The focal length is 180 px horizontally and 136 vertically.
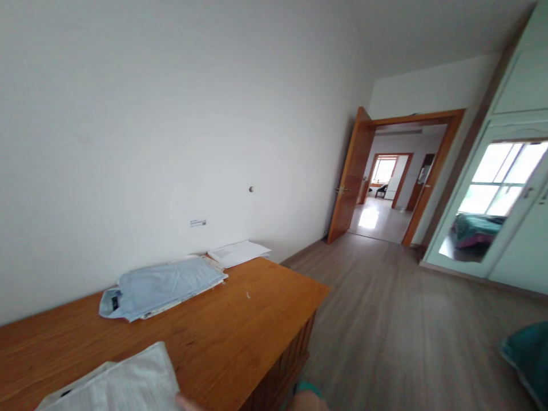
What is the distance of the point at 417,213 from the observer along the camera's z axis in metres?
2.500

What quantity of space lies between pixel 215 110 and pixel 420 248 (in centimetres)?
323.8

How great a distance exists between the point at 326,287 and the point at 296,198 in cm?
119.0

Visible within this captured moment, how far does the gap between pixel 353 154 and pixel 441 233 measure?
4.489 ft

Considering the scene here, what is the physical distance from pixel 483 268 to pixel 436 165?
4.792 ft

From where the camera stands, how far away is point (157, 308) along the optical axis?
529 mm

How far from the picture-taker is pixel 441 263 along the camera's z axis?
186.7 centimetres

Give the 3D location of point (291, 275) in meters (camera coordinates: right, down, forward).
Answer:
(0.075, 0.411, 0.787)

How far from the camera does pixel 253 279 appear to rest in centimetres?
73.0

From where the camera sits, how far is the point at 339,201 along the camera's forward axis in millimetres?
2112

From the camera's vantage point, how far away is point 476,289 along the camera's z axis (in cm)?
165.0

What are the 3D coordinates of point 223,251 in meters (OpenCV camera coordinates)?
(-0.287, 0.348, 0.989)

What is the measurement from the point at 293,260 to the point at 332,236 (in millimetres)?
823

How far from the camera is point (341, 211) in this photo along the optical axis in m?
2.249

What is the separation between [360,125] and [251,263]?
6.454 ft

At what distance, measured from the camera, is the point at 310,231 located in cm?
196.3

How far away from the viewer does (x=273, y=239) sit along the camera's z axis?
5.571 ft

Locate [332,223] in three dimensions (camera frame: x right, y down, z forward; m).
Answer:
(0.723, 0.301, 2.250)
